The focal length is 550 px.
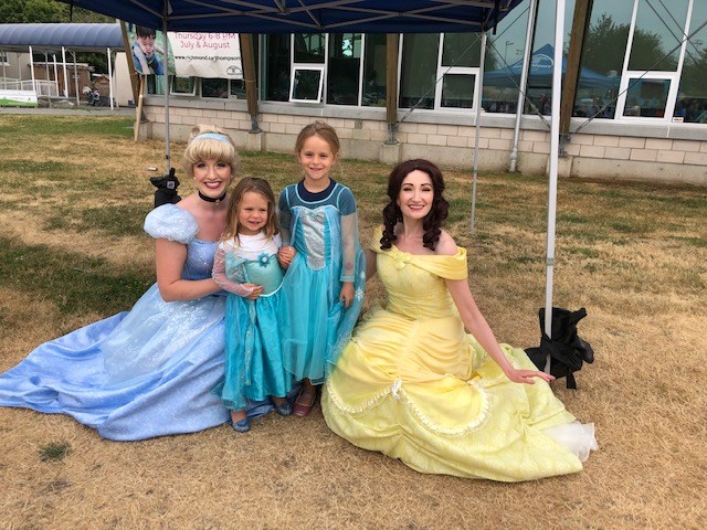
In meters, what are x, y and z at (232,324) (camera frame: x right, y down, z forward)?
(-0.58, 0.28, 2.63)

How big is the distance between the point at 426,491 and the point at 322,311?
3.01 ft

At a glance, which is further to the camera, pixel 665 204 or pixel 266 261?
pixel 665 204

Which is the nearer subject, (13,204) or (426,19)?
(426,19)

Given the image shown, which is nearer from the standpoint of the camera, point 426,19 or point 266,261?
point 266,261

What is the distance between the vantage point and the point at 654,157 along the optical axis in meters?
10.8

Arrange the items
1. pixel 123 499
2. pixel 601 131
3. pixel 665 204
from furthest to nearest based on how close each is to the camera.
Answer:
pixel 601 131, pixel 665 204, pixel 123 499

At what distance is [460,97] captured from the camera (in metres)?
11.7

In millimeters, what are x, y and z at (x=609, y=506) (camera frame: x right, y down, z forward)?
(1064, 1004, 2297)

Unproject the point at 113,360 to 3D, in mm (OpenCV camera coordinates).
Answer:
(-1245, 495, 2861)

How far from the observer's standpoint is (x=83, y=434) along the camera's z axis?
262 cm

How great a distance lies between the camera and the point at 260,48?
1290cm

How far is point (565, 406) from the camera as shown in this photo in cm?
304

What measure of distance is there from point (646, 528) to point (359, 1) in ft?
12.0

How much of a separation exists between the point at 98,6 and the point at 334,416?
3.44 meters

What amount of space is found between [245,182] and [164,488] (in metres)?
1.36

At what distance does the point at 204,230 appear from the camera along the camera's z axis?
2.69 metres

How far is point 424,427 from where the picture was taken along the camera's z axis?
2389mm

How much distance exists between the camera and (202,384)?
105 inches

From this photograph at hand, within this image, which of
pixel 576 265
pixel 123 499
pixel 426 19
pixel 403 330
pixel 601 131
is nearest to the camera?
pixel 123 499

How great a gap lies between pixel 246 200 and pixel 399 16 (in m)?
2.61

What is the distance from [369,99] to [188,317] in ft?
34.2

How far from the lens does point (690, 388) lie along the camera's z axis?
3.29 meters
